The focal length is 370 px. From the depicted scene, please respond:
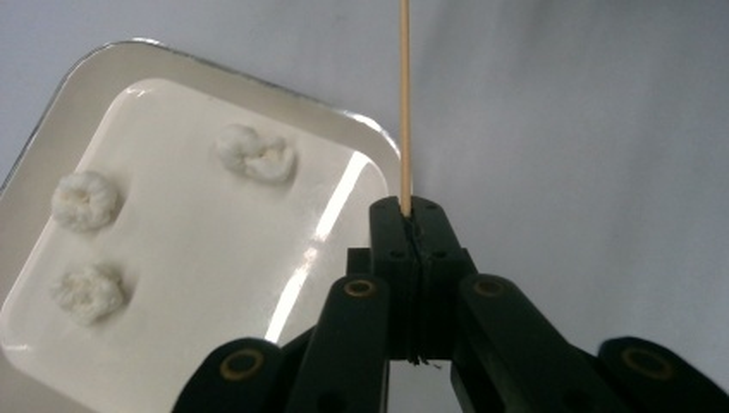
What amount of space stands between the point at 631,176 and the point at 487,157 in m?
0.055

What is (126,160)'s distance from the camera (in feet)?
0.528

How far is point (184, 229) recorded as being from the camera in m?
0.154

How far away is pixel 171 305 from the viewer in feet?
0.490

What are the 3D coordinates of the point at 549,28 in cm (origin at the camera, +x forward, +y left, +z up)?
(15.7, -7.8, 7.6)

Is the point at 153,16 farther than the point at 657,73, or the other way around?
the point at 153,16

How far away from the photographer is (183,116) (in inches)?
6.38

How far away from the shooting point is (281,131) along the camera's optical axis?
6.18 inches

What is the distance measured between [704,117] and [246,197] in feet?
0.605

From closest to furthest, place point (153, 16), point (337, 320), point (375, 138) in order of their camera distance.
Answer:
point (337, 320) → point (375, 138) → point (153, 16)

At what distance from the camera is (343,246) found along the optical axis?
0.148 m

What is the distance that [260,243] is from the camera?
0.150 m

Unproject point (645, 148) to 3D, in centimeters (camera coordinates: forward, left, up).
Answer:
(14.5, -11.0, 2.3)

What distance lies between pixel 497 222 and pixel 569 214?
0.028 metres

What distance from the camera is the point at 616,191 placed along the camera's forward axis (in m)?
0.144

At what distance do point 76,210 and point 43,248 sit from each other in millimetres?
30
